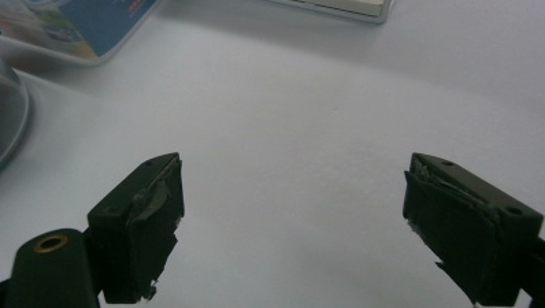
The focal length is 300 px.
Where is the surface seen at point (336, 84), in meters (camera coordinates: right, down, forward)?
(0.044, -0.048, 0.204)

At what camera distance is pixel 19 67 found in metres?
0.253

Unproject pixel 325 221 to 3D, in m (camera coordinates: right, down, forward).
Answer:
(0.029, 0.036, 0.162)

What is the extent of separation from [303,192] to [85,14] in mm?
195

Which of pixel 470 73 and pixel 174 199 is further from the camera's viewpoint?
pixel 470 73

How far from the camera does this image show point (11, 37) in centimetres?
25.4

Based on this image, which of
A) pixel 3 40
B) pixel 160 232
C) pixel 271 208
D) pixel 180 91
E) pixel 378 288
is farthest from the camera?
pixel 3 40

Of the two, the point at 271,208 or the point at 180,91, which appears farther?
the point at 180,91

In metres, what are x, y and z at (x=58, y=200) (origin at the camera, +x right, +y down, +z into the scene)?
(-0.137, 0.030, 0.187)

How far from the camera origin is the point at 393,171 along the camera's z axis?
171mm

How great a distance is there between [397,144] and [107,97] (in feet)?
0.685

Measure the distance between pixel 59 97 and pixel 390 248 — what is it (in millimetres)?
257

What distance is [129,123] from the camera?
21.0cm

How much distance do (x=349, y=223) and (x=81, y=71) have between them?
239 mm

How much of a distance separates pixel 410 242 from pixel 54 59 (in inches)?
12.01

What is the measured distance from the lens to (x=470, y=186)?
7.4 centimetres

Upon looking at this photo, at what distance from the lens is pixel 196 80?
0.221 m

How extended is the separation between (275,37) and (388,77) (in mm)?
90

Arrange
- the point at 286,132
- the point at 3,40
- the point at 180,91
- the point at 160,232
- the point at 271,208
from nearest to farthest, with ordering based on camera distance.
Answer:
1. the point at 160,232
2. the point at 271,208
3. the point at 286,132
4. the point at 180,91
5. the point at 3,40

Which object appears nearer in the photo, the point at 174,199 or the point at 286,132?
the point at 174,199

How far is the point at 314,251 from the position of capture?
6.11 inches

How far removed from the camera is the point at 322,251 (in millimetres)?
155

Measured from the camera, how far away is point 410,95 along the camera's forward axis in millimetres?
193
